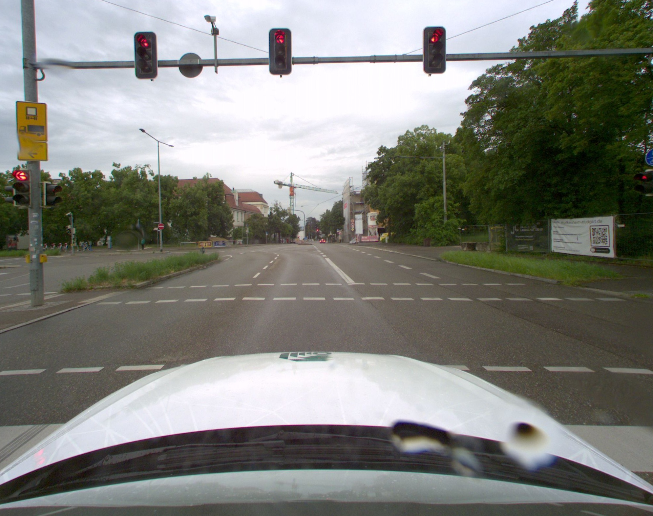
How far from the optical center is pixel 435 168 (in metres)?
36.2

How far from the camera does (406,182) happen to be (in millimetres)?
37397

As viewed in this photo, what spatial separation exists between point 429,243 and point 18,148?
3297 cm

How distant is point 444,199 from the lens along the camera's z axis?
114ft

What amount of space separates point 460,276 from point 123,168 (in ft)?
205

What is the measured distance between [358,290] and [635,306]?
18.8 feet

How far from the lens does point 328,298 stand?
763 centimetres

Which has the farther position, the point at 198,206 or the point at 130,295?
the point at 198,206

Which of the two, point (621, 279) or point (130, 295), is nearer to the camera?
point (130, 295)

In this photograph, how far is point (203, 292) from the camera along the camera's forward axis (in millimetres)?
8574

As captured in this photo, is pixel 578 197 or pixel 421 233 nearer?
pixel 578 197

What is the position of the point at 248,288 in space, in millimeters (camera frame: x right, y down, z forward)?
(-2251, 839, 9020)

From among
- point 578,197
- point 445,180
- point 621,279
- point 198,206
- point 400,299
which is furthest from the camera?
point 198,206

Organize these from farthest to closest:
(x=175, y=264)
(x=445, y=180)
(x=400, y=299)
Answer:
(x=445, y=180)
(x=175, y=264)
(x=400, y=299)

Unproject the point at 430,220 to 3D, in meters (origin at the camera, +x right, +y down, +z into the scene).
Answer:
(11.15, -4.08, 35.55)

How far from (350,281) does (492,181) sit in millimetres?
11427

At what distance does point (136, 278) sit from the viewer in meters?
10.4

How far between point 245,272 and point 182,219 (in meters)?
41.1

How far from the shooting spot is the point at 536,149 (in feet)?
49.2

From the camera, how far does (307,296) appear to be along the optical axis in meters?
7.80

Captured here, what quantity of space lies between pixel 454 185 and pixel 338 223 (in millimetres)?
39670

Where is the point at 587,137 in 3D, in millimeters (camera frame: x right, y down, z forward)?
(9648, -4481, 12364)

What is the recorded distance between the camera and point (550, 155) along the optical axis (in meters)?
16.7
